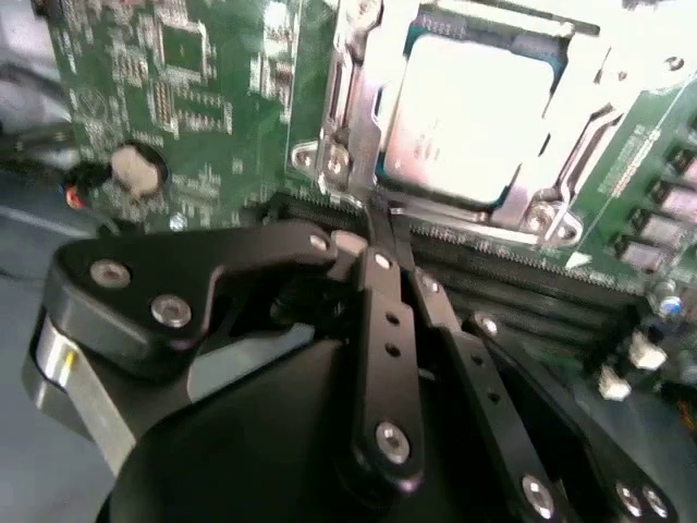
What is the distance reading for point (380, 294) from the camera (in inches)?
3.92

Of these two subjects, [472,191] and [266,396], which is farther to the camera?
[472,191]

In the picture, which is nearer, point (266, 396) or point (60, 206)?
point (266, 396)

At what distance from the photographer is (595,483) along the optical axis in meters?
0.077

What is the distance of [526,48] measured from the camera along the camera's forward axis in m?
0.112

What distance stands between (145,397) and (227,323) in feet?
0.101

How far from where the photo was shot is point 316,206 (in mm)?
163

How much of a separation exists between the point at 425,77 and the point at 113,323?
100 mm

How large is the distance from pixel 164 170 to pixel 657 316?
18.8 centimetres

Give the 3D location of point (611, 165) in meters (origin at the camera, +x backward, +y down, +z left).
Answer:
(-0.129, -0.028, -0.080)

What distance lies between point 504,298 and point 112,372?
139mm

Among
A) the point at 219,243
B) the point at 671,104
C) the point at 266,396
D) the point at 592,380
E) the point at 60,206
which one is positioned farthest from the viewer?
the point at 60,206

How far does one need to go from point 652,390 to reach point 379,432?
174 mm

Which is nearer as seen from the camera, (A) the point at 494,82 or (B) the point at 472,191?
(A) the point at 494,82

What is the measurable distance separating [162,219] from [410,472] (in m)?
0.163

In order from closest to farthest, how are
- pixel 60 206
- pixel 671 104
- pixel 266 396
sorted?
pixel 266 396 < pixel 671 104 < pixel 60 206

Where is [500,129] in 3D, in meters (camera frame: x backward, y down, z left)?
(-0.124, -0.038, -0.044)

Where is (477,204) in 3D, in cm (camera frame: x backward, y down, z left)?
(-14.1, -1.8, -4.3)

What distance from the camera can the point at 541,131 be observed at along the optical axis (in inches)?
4.83

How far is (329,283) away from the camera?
11.2 centimetres

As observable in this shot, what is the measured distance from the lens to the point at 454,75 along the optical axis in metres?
0.118

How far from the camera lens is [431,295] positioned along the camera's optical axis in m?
0.122

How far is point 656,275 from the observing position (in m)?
0.148
